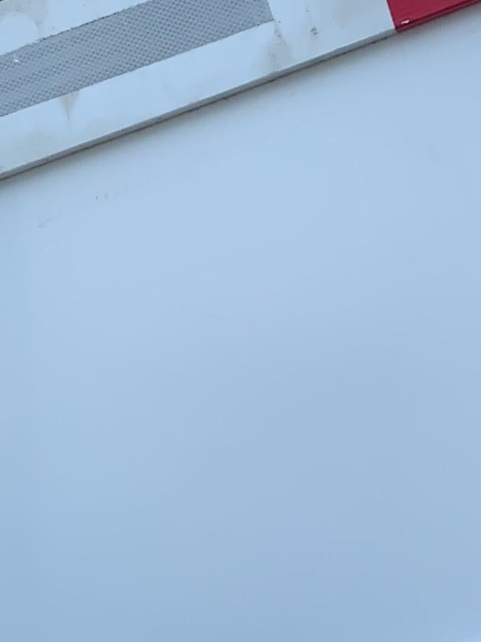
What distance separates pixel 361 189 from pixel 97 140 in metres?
0.25

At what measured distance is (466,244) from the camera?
0.99m

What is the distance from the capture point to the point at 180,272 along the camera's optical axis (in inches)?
41.9

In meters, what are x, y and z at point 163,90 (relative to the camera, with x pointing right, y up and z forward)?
(-0.07, 0.20, 1.03)

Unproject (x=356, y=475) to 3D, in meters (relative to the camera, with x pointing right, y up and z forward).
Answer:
(0.10, -0.14, 1.04)

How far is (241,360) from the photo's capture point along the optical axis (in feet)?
3.46

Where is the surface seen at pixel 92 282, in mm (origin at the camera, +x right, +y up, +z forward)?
(-136, 35, 1085)

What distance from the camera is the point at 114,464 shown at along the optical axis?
109 cm

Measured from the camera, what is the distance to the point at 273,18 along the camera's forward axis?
100 cm

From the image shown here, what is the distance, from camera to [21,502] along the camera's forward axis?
1123mm

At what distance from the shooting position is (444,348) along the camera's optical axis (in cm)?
101

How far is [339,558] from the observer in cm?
105

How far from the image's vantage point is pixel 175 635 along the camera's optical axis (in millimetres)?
1094
